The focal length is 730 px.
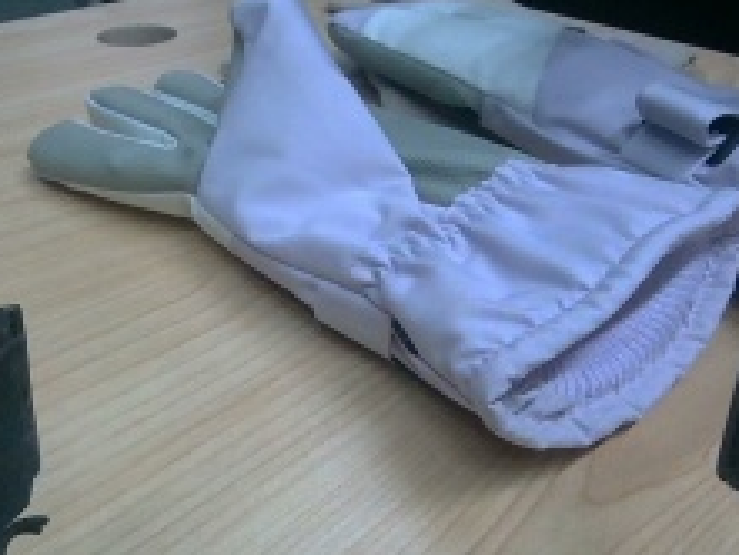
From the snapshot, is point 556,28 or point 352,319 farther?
point 556,28

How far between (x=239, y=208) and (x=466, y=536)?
0.12m

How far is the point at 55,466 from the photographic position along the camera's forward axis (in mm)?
163

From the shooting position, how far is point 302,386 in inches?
7.57

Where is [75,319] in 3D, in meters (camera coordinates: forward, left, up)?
(0.210, 0.088, -0.012)

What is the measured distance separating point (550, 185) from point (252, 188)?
8.6 centimetres

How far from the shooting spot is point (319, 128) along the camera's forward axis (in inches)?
8.96

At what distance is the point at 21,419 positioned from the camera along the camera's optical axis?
0.271 ft

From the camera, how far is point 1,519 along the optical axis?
7.8cm

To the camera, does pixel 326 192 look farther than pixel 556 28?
No

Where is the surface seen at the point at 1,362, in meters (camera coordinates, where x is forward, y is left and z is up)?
(0.078, 0.041, -0.010)

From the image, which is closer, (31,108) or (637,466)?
(637,466)

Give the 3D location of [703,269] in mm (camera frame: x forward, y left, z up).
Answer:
(193, -85, 2)

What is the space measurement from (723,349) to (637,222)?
0.06 m

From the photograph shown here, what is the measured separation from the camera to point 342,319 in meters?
0.20

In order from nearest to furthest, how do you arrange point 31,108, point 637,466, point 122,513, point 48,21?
point 122,513 → point 637,466 → point 31,108 → point 48,21

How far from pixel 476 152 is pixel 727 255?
79 millimetres

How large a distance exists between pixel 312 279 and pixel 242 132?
6.1 cm

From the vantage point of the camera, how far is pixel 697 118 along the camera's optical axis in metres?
0.23

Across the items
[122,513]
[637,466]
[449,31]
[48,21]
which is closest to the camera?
[122,513]

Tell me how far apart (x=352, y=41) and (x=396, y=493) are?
8.23 inches

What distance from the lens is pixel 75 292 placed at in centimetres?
22.1

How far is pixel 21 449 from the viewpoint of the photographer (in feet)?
0.27
